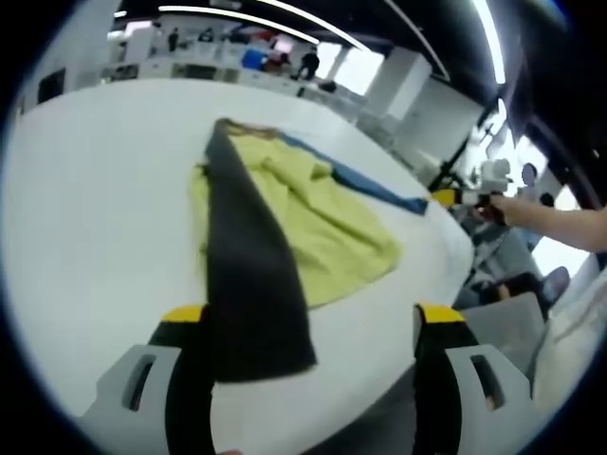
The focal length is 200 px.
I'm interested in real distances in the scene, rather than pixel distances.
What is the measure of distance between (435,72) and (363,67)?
1.89 m

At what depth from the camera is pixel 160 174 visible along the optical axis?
21.5cm

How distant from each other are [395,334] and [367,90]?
191.19 inches

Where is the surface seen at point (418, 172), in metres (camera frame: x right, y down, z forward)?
(1.229, -0.569, 2.035)

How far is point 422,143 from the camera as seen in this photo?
402.1cm

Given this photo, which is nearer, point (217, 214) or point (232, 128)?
point (217, 214)

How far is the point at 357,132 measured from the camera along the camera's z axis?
913 mm

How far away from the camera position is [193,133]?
320 mm

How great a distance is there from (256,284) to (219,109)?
514mm

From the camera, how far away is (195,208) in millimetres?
204

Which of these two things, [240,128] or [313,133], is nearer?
[240,128]

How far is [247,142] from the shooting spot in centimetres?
33.8

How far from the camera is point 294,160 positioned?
12.78 inches

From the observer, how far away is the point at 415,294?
260 millimetres

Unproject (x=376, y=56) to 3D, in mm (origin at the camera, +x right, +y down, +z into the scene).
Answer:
(1635, -4185, 3633)

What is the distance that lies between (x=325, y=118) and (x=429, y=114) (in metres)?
4.52

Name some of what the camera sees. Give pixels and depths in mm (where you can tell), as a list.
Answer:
- blue sleeve (380,191): 448 mm
- white table (85,200)
- dark grey sleeve (250,284): 153 mm

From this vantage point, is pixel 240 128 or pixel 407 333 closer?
pixel 407 333
